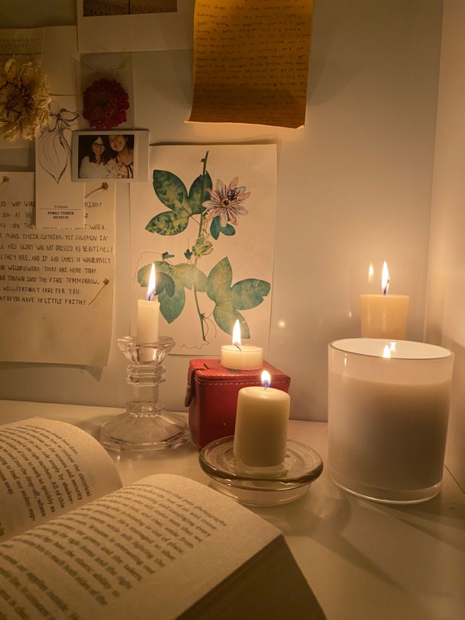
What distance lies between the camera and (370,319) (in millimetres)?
644

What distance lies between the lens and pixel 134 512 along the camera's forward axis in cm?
36

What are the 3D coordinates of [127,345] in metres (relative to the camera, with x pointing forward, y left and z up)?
(0.64, 0.14, -0.05)

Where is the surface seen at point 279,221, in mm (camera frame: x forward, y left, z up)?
(733, -71, 133)

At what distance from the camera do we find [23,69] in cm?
73

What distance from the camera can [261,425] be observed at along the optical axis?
1.63 ft

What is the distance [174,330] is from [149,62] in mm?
409

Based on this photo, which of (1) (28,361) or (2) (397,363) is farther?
(1) (28,361)

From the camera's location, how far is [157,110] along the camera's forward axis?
744 millimetres

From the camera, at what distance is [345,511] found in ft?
1.55

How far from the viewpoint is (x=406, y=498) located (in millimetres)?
490

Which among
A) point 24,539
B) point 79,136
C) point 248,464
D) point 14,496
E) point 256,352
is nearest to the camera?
point 24,539

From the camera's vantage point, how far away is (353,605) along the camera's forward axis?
0.34 meters

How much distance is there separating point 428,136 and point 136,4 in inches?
18.6

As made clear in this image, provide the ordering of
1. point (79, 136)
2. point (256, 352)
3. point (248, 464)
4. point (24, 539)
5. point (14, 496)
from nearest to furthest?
point (24, 539) → point (14, 496) → point (248, 464) → point (256, 352) → point (79, 136)

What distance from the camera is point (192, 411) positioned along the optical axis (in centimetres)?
64

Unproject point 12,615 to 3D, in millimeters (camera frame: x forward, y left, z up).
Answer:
(268, 121, -168)

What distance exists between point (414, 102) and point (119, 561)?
674mm

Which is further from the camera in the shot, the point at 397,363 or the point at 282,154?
the point at 282,154

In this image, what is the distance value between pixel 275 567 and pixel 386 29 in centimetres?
69

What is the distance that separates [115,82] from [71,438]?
1.76 feet

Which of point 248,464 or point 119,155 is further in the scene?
point 119,155

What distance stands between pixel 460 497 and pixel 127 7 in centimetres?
79
